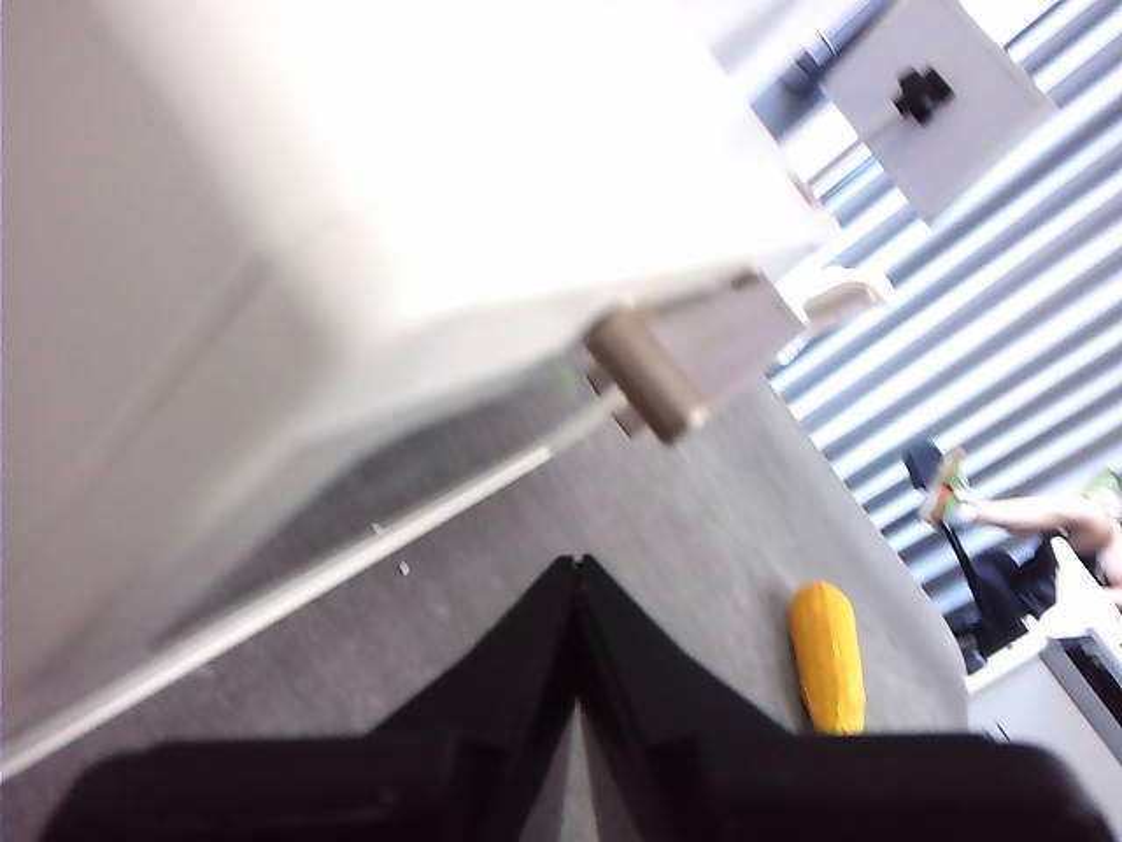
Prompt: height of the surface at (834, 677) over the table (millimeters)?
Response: About 31 mm

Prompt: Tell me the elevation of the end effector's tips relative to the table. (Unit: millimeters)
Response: About 173 mm

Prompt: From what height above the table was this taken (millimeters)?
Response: About 245 mm

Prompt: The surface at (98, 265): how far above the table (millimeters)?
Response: About 179 mm

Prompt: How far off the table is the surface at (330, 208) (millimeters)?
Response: About 205 mm

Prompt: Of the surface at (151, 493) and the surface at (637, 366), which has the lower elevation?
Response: The surface at (151, 493)

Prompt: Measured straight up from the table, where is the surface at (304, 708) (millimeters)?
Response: About 0 mm

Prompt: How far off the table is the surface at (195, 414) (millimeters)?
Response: About 177 mm

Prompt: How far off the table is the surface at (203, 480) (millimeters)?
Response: About 170 mm

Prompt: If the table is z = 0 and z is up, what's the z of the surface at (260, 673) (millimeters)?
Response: About 0 mm

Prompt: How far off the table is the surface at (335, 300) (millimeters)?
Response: About 200 mm

